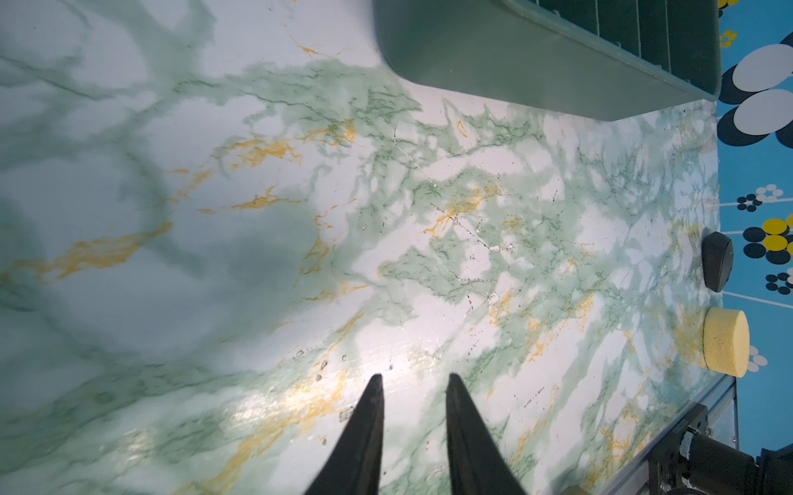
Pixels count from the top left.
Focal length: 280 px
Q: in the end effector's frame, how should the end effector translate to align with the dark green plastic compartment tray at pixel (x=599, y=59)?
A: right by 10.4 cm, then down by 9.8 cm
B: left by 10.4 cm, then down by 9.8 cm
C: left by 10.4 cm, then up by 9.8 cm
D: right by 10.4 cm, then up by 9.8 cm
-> D
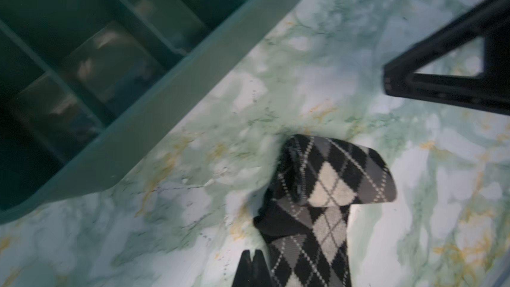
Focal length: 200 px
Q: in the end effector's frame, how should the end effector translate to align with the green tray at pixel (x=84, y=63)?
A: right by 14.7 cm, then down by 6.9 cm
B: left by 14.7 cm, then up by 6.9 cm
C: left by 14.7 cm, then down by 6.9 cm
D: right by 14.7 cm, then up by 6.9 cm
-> B
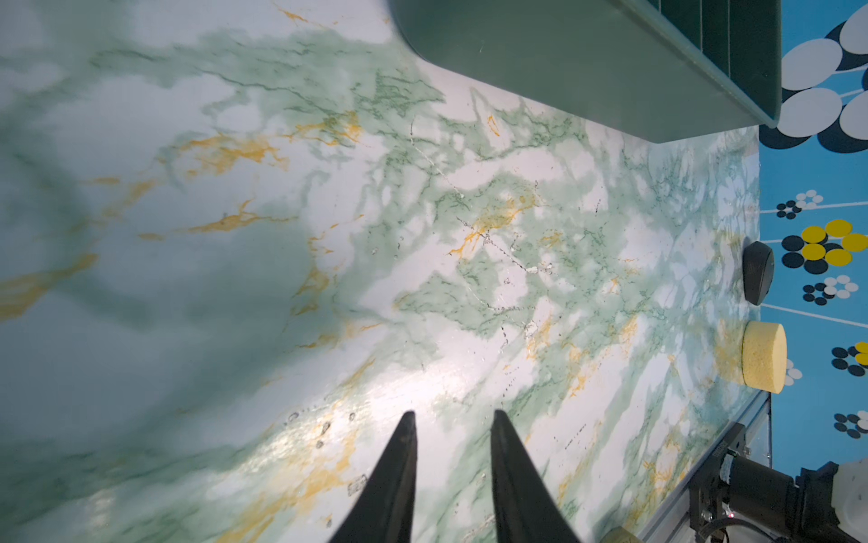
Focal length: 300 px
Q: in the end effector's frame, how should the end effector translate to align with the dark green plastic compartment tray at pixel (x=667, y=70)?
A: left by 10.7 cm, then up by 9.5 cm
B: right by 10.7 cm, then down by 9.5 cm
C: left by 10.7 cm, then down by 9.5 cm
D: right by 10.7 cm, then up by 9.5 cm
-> D
